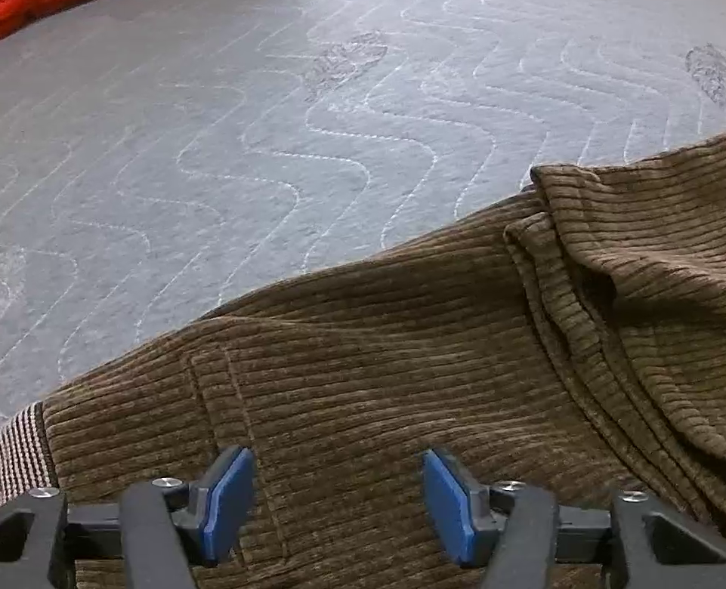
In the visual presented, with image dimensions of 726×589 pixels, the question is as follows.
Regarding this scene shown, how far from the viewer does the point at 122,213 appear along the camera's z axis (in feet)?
1.21

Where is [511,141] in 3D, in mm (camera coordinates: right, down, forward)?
(114, -118, 410)

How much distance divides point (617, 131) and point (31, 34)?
723mm

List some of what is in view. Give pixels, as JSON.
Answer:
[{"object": "striped waistband", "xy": [11, 461]}, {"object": "brown corduroy pants", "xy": [510, 361]}]

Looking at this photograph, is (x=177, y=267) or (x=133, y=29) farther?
(x=133, y=29)

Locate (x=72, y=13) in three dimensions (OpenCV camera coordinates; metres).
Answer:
(-0.397, -0.399, 0.634)

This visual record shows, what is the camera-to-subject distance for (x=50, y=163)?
413 mm

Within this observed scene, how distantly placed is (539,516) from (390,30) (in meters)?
0.54

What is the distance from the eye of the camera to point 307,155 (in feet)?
1.32

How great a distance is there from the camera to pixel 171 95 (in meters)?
0.47

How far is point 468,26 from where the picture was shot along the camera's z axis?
53.4 cm

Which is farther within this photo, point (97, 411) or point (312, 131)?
point (312, 131)

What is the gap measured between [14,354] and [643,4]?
78.2cm

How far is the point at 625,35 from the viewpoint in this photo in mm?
536

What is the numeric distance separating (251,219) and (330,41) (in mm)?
258

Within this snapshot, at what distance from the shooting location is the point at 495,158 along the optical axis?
39.6cm

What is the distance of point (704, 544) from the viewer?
0.07m

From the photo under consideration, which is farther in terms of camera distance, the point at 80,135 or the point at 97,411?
the point at 80,135
